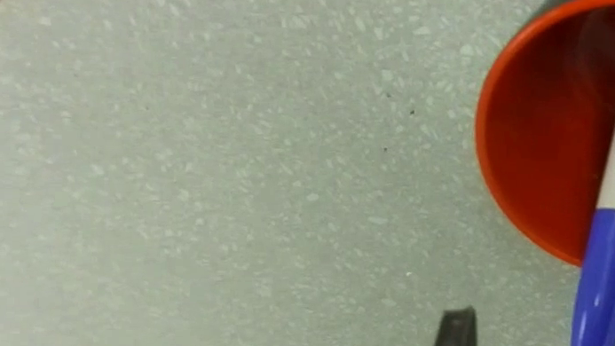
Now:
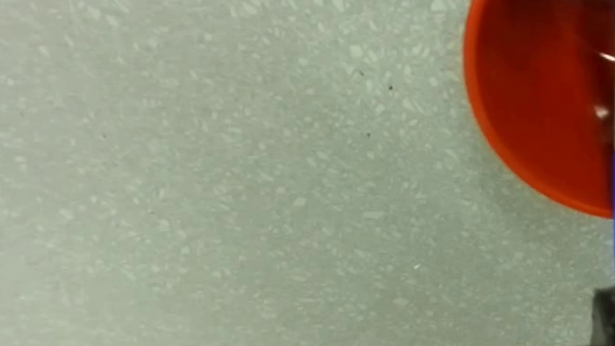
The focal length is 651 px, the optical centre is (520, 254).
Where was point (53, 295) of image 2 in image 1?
[69, 240]
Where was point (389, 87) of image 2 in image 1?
[410, 111]
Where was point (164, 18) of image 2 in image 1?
[221, 16]
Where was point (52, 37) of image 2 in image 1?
[118, 14]
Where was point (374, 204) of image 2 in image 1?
[380, 211]
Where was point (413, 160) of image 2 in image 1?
[421, 178]
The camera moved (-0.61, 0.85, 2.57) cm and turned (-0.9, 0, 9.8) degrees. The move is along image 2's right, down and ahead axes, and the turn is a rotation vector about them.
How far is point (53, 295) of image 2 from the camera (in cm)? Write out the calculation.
Same point in image 1: (69, 240)
Lens distortion: small
With the camera's turn undone = (69, 240) rotated by (0.9, 0, -9.8) degrees = (73, 307)
Parallax in x = 73 − 53 = 20 px
Pixels from centre = 73 − 520 = -447 px
Depth = (focal length × move right − pixels from centre × move ahead) / parallax = (651 × (-0.61) − (-447) × 2.57) / 20 = (-397.11 − (-1148.79)) / 20 = 751.68 / 20 = 37.6 cm
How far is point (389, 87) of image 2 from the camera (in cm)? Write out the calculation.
Same point in image 1: (410, 111)
Lens distortion: small
With the camera's turn undone = (410, 111) rotated by (0.9, 0, -9.8) degrees = (386, 121)
Parallax in y = 121 − 87 = 34 px
Pixels from centre = 121 − 254 = -133 px
Depth = (focal length × move down − pixels from centre × move ahead) / parallax = (651 × 0.85 − (-133) × 2.57) / 34 = (553.35 − (-341.81)) / 34 = 895.16 / 34 = 26.3 cm
